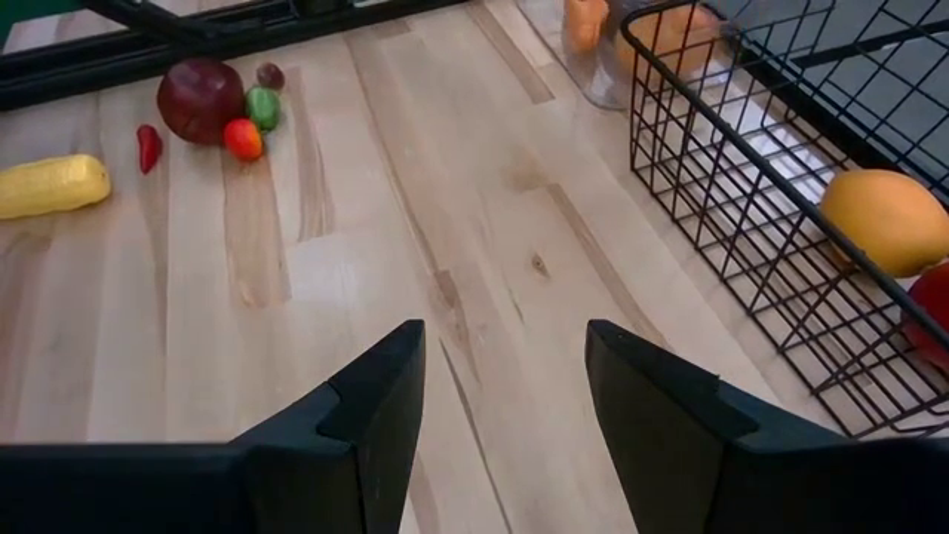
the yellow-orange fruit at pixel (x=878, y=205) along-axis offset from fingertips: 19.2 cm
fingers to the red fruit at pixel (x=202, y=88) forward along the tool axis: 32.9 cm
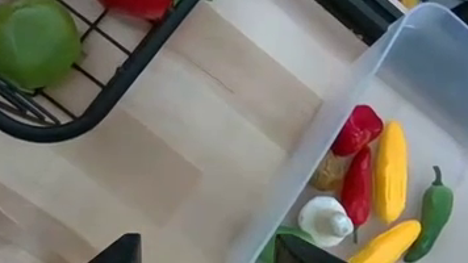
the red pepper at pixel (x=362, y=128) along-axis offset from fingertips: 15.4 cm
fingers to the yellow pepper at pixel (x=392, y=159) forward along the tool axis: 15.6 cm
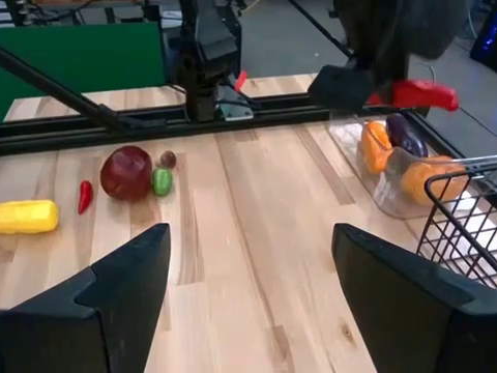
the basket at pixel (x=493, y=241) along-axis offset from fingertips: 26.9 cm
